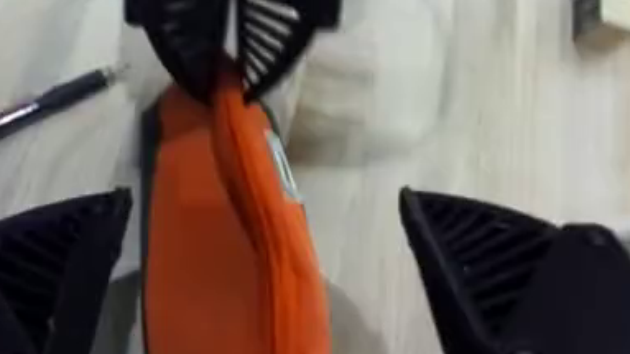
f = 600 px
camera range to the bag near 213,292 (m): 0.254
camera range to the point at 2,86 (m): 0.325
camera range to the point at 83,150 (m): 0.327
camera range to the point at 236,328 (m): 0.244
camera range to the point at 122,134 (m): 0.336
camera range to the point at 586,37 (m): 0.432
